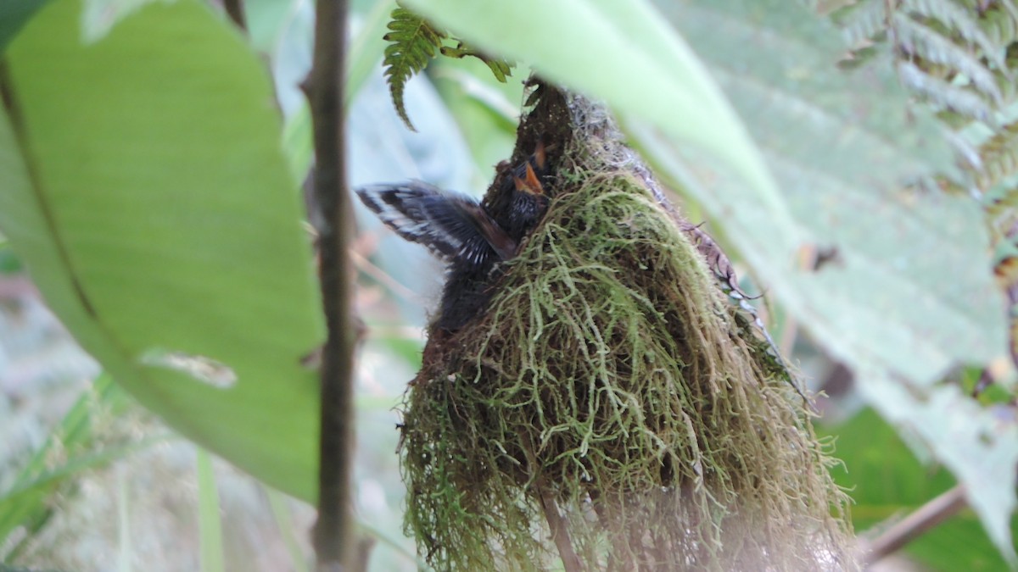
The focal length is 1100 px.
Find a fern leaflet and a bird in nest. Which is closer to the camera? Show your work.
Fern leaflet: pixel (408, 53), depth ≈ 29.1 cm
Bird in nest: pixel (465, 230), depth ≈ 32.8 cm
Depths: 29.1 < 32.8
Closer to the camera: fern leaflet
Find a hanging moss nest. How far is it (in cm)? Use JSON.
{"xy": [612, 397], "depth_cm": 30.0}
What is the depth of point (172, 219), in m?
0.261
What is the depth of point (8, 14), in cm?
25.1
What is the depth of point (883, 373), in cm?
18.1
